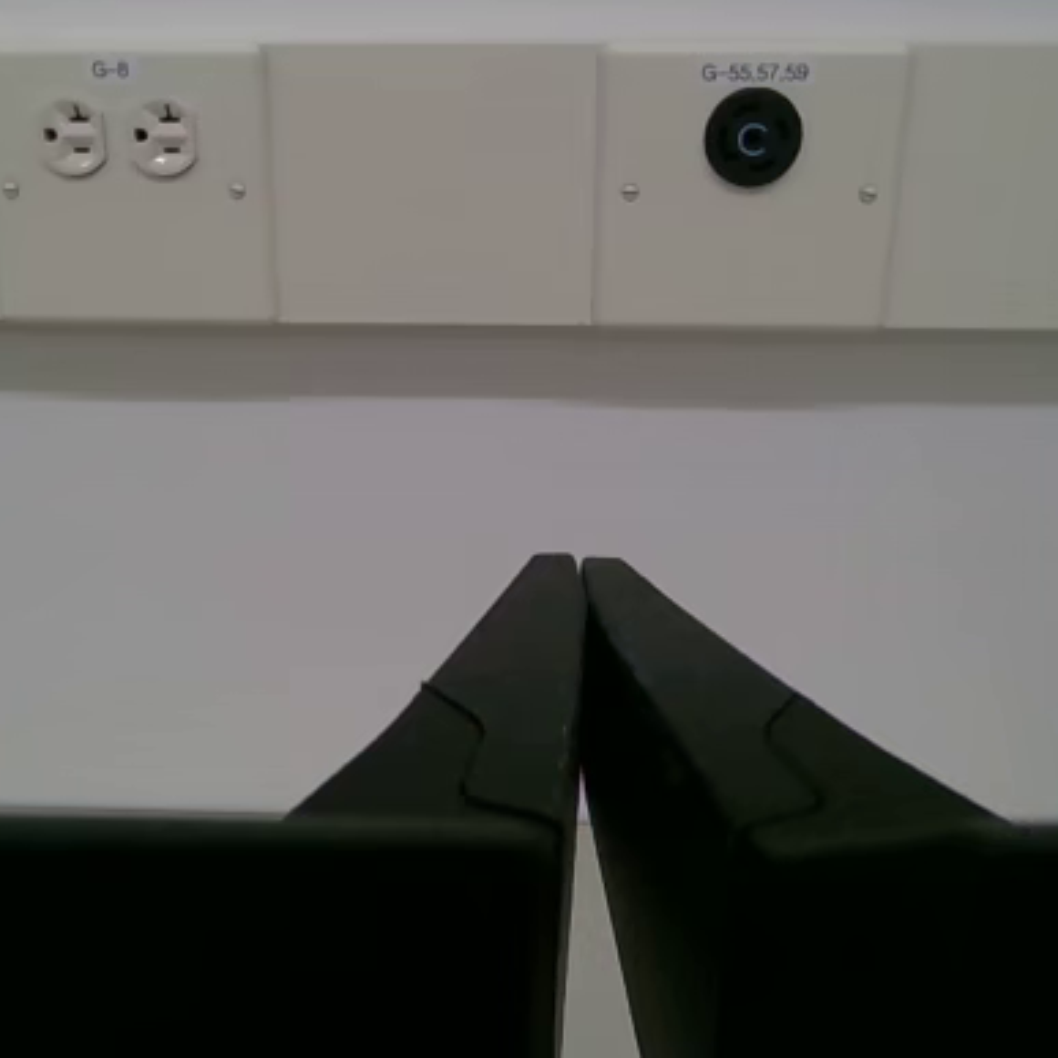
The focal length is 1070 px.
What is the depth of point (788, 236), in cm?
43.4
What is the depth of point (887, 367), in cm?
48.7
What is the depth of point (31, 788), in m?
0.559
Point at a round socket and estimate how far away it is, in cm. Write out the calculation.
Position in the image: (753, 140)
Edge pixels: (706, 138), (802, 138)
Span in the image = 802 - 706 = 96 px
True span ≈ 3.8 cm
Distance from the camera = focal length × true span / span in the image = 1070 × 3.8 / 96 = 42.4 cm
